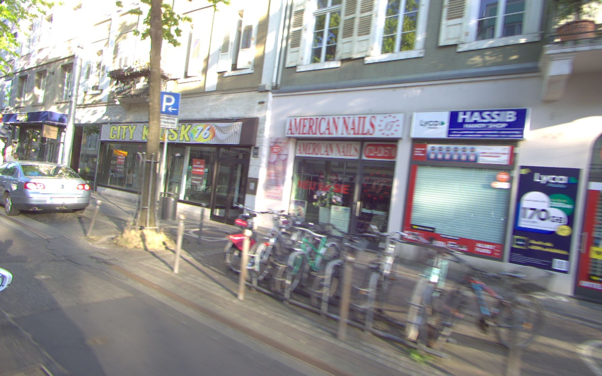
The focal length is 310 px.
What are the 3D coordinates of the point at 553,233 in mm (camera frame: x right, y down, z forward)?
(4995, 708, 6147)

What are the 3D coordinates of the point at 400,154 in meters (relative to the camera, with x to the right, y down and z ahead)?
(2.49, -1.03, 7.87)

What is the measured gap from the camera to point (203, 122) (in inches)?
453

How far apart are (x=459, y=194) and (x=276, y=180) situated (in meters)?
5.31

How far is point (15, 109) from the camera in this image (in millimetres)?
23737

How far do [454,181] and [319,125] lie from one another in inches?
154

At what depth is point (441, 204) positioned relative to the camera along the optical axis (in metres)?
7.35

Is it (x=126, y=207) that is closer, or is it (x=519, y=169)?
(x=519, y=169)

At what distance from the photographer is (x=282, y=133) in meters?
9.96

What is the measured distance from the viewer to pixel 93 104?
16490 millimetres

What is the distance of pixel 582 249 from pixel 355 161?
17.2 feet

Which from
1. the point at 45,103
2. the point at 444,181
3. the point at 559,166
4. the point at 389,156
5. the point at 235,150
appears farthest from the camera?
the point at 45,103

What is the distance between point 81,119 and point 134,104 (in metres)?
5.37

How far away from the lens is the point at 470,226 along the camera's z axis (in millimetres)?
7022

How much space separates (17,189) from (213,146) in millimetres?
5800

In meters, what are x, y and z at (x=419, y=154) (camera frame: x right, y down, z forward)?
(2.87, -0.99, 7.62)

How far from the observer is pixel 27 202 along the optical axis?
7979 millimetres

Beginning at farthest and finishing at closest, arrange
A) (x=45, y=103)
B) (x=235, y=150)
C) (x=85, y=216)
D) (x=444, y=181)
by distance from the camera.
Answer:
(x=45, y=103), (x=235, y=150), (x=85, y=216), (x=444, y=181)

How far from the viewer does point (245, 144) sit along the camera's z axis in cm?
1051

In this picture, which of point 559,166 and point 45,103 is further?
point 45,103

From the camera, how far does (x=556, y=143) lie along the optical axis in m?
6.23

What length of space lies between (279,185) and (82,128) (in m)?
15.0

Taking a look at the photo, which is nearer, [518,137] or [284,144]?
[518,137]
